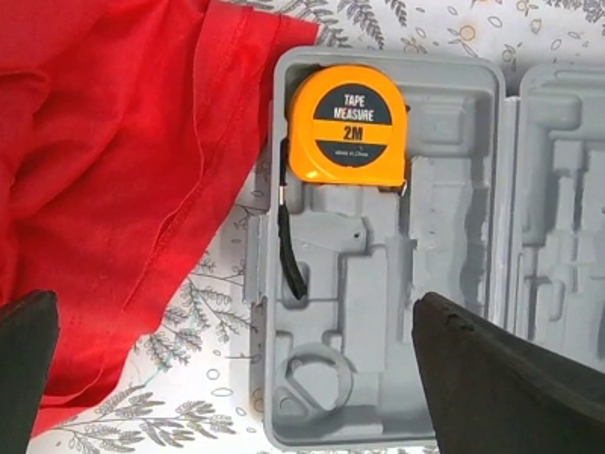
- Holding the gripper in place, would the tape measure need a rightward shift to come in line with it? Return a boolean.
= False
- Which way across the photo must the grey case seen at (554, 211) be dragged so that it reaches the red cloth seen at (12, 102)? Answer right or left.
= left
- If the robot picked up the red cloth seen at (12, 102) and carried it over to the grey case seen at (554, 211), would it move up or down in the image?
= down
- vertically in the picture, does the tape measure go down or up to reach the grey case seen at (554, 211)?
= down
